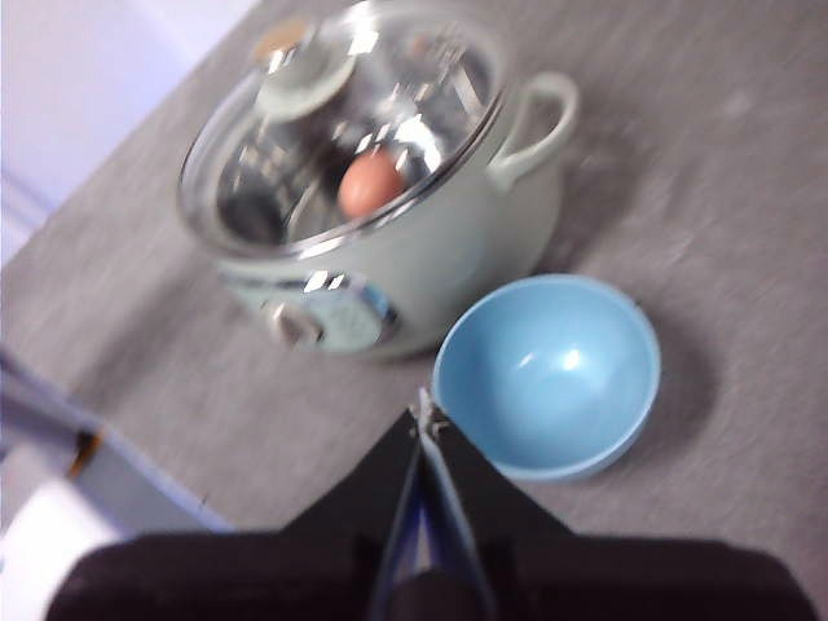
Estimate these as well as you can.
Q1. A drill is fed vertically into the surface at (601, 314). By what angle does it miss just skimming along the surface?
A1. 20°

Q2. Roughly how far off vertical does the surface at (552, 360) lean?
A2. 65°

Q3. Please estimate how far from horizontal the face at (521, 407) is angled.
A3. 12°

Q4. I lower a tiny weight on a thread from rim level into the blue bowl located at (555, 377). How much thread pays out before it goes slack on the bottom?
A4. 2 in

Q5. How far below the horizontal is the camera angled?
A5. 48°

